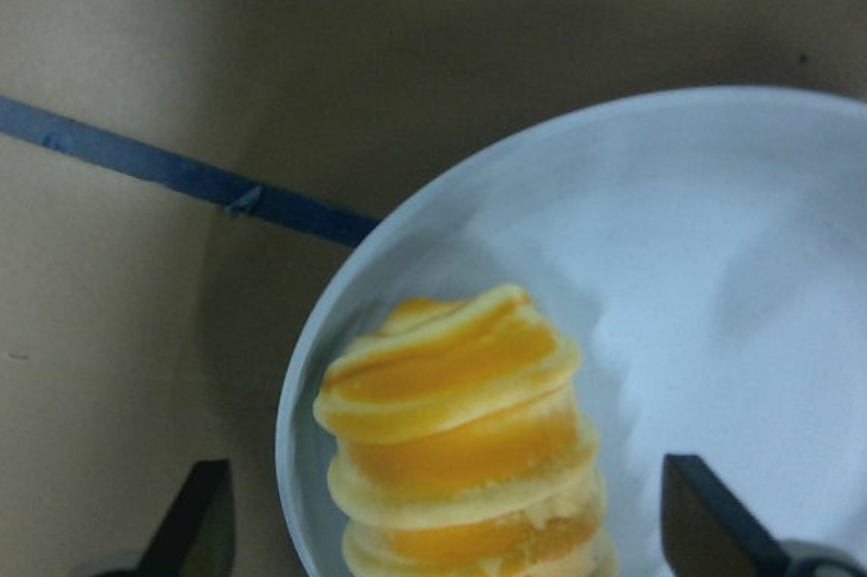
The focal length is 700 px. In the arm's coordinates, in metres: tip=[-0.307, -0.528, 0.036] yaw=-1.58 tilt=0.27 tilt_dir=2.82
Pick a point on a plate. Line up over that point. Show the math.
Plate: pixel (714, 264)
Spot straight below the gripper: (440, 473)
Error right in the image ≈ 0.068 m
Error up in the image ≈ 0.038 m
Image right, in the arm's axes = (cos(yaw), sin(yaw)) = (cos(-1.58), sin(-1.58)) = (-0.009, -1.000)
Image up, in the arm's axes = (-sin(yaw), cos(yaw)) = (1.000, -0.009)
Move = error right * image right + error up * image up = 0.068 * (-0.009, -1.000) + 0.038 * (1.000, -0.009) = (0.037, -0.068) m
Goal = tip + move = (-0.307, -0.528) + (0.037, -0.068) = (-0.270, -0.596) m
Distance to move = sqrt(0.037^2 + (-0.068)^2) = 0.077 m
Lined up already (within 0.02 m)? 0.077 >= 0.02, so no
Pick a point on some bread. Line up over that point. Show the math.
Bread: pixel (464, 447)
Spot straight below the gripper: (440, 473)
Error right in the image ≈ 0.005 m
Error up in the image ≈ 0.009 m
Image right, in the arm's axes = (cos(yaw), sin(yaw)) = (cos(-1.58), sin(-1.58)) = (-0.009, -1.000)
Image up, in the arm's axes = (-sin(yaw), cos(yaw)) = (1.000, -0.009)
Move = error right * image right + error up * image up = 0.005 * (-0.009, -1.000) + 0.009 * (1.000, -0.009) = (0.009, -0.005) m
Goal = tip + move = (-0.307, -0.528) + (0.009, -0.005) = (-0.298, -0.533) m
Distance to move = sqrt(0.009^2 + (-0.005)^2) = 0.010 m
Lined up already (within 0.02 m)? 0.010 < 0.02, so yes
